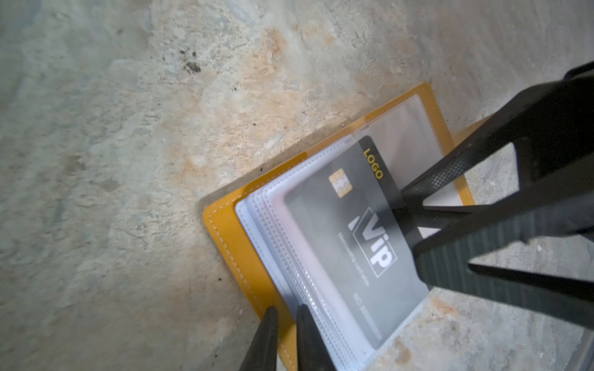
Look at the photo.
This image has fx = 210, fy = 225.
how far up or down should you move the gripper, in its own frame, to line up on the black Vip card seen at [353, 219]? It's 0.034m up in the gripper's frame.
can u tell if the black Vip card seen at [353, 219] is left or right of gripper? Right, that's it.
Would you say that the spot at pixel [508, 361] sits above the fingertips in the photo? No.
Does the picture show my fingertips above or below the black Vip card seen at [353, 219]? In the picture, the fingertips are below the black Vip card seen at [353, 219].
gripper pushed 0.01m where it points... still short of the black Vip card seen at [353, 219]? Yes.
